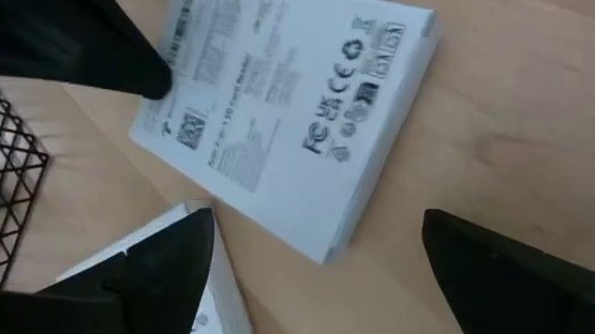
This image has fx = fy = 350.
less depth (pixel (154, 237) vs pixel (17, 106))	Pixel (154, 237)
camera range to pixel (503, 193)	4.0in
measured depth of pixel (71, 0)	4.9in
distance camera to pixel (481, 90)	4.2in
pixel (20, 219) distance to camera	9.9in
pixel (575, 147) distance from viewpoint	3.7in
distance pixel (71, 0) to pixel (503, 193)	6.4in
